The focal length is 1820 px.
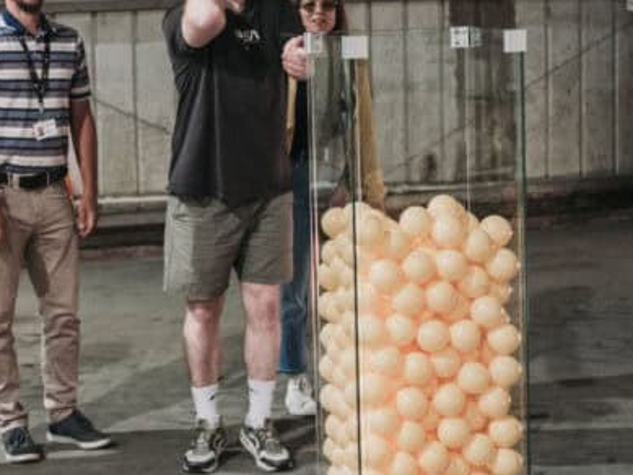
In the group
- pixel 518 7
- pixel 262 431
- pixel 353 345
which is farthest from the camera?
pixel 518 7

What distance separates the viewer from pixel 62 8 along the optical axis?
11523 mm

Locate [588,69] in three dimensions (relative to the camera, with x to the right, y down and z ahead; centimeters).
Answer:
(190, -118, 1293)

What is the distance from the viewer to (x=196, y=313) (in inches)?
254

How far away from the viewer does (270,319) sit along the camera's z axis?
6.45m

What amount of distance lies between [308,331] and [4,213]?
1.54 metres

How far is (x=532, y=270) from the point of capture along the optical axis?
10654mm

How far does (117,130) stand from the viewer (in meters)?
11.9

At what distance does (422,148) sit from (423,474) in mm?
712

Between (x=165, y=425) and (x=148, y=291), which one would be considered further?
(x=148, y=291)

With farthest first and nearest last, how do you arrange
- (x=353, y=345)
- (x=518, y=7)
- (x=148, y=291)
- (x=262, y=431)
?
(x=518, y=7) → (x=148, y=291) → (x=262, y=431) → (x=353, y=345)

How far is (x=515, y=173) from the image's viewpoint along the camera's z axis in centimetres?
416

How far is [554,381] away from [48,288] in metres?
2.36

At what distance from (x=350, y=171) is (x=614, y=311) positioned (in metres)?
5.61

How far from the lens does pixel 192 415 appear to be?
7.42 meters

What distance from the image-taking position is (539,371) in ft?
26.4

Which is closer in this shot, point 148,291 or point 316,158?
point 316,158

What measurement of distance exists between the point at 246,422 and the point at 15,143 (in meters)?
1.31

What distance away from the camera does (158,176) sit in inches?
472

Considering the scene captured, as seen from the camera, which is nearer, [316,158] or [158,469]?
[316,158]

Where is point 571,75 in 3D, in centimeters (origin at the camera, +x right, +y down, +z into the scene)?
(178, -113, 1289)

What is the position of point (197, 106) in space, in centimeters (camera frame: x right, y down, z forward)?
(-41, -45, 623)

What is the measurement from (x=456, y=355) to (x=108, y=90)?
808 centimetres
